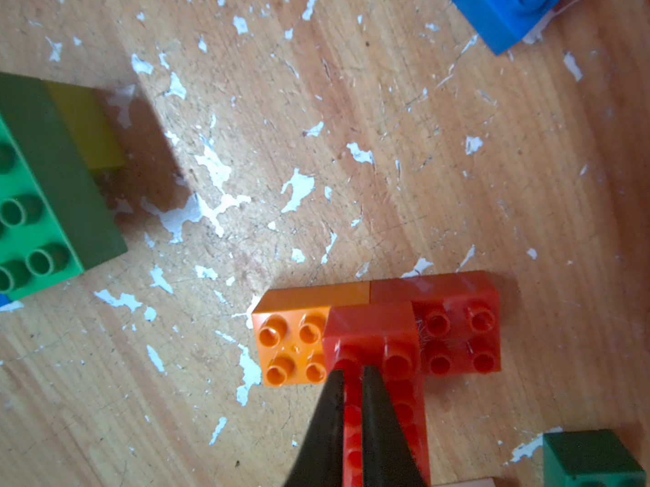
[INFO] end effector to the small red lego brick seen at x=456, y=300 axial: 3cm.
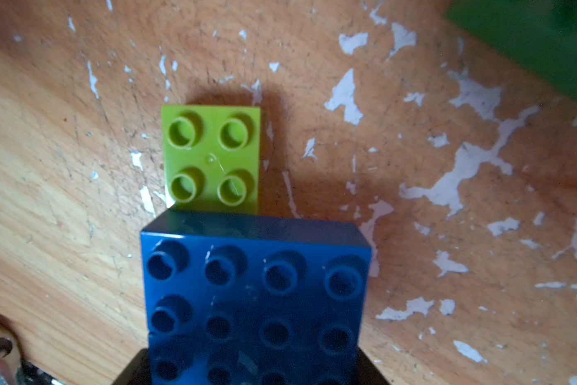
[INFO] end effector to the lime brick seen at x=210, y=136 axial: 3cm.
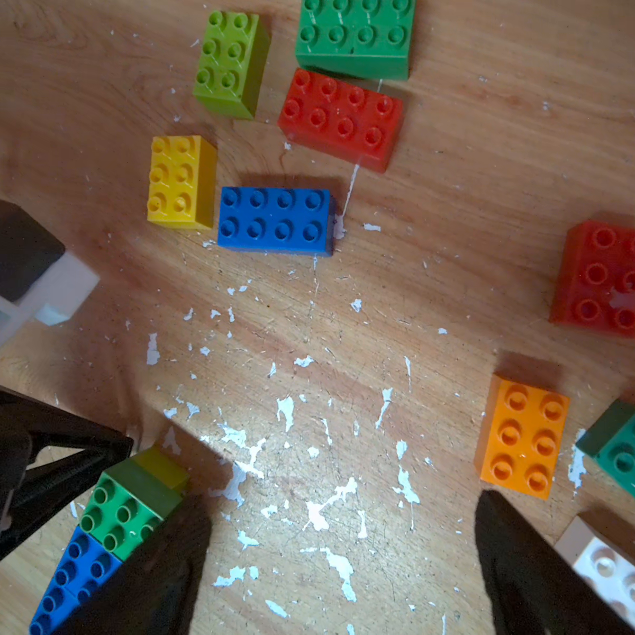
[INFO] end effector to the lime brick seen at x=236, y=45 axial: 19cm.
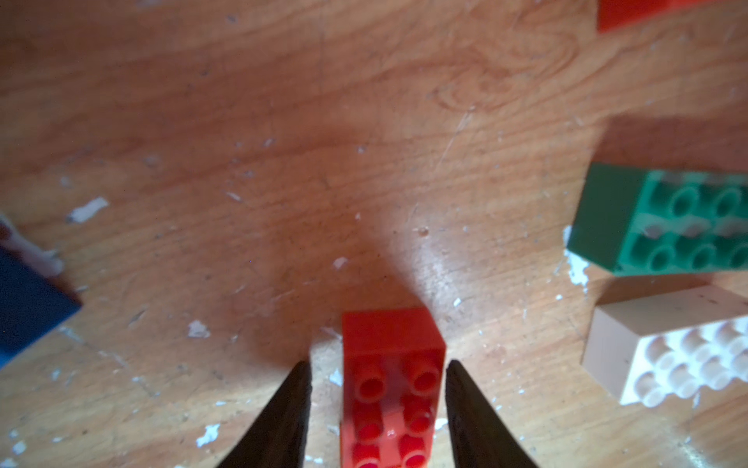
[INFO] end effector to the dark green plastic brick seen at x=658, y=221 axial: 1cm.
